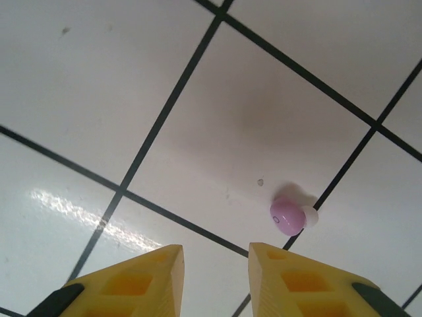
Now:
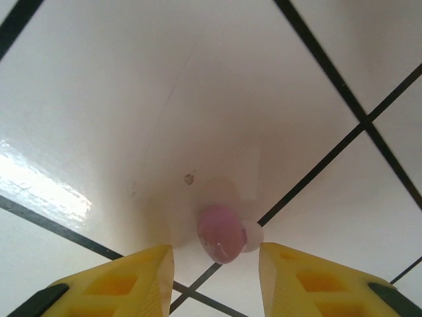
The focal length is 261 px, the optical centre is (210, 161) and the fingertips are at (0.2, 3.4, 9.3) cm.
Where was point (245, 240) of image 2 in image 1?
[305, 219]
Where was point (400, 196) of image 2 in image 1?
out of view
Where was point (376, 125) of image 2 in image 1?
[385, 125]
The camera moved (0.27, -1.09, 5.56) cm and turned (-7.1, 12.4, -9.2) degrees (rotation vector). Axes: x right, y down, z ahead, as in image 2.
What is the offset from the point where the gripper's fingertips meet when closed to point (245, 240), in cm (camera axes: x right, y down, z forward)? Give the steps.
In image 1: (305, 219)
Lens distortion: small
Without the rotation = (305, 219) rotated by (7.1, -12.4, 9.2) degrees = (237, 193)
Shift in y = 193 - 240 = -47 px
Pixels from centre = 193 - 161 = 32 px
Depth = (focal length · move down - pixels from centre · move ahead) / shift = (261 · (-1.09) - 32 · 5.56) / (-47) = (-284.49 - 177.92) / (-47) = -462.41 / (-47) = 9.8 cm
Right of the camera = (x - centre x) · depth / focal length = (245 - 210) · 9.8 / 261 = 1.3 cm
Down from the camera = (y - centre y) · depth / focal length = (240 - 161) · 9.8 / 261 = 3.0 cm
From the fingertips = (right, down, depth) - fingertips = (1.3, 3.0, 9.8) - (0.2, 3.4, 9.3) = (1.1, -0.4, 0.5) cm
Between the fingers? maybe
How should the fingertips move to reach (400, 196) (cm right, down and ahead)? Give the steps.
In image 1: out of view, so can't triangulate
Depth by eye ≈ 11.8 cm
Right of the camera = (x - centre x) · depth / focal length = (400 - 210) · 11.8 / 261 = 8.6 cm
Down from the camera = (y - centre y) · depth / focal length = (196 - 161) · 11.8 / 261 = 1.6 cm
From the fingertips = (right, down, depth) - fingertips = (8.6, 1.6, 11.8) - (0.2, 3.4, 9.3) = (8.4, -1.8, 2.5) cm
Between the fingers? no
